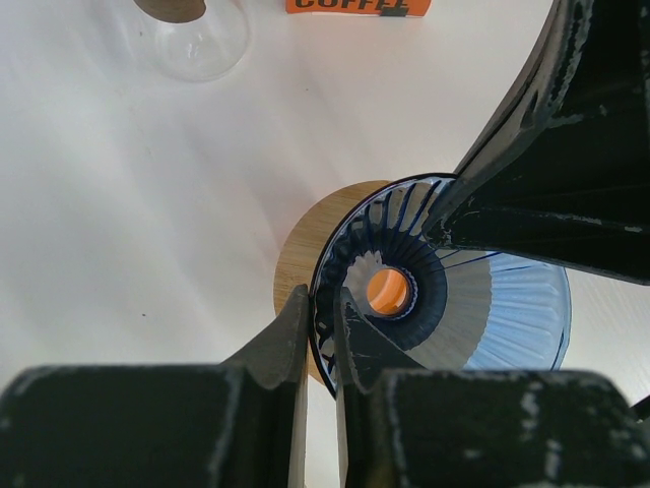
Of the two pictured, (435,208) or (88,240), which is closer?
(435,208)

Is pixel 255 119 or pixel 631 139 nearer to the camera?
pixel 631 139

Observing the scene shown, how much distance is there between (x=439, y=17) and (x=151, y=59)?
25.9cm

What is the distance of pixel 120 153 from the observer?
33.5 centimetres

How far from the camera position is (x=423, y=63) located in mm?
358

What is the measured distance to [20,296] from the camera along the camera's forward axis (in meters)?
0.33

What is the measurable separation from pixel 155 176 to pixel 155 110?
5.7 centimetres

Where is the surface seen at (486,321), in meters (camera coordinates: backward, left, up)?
(-0.185, -0.074, -0.035)

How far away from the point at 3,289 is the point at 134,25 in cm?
24.7

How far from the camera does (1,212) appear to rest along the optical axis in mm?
326

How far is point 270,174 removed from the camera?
34.6cm

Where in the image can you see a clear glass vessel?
(193, 41)

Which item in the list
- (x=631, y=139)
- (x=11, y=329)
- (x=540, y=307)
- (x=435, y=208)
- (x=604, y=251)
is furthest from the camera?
(x=11, y=329)

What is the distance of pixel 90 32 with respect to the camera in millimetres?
334

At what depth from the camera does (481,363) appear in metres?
0.18

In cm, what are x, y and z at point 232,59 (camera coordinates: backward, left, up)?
(-34.4, 8.4, 16.3)

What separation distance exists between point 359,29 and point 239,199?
186 mm

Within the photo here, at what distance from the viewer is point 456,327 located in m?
0.19
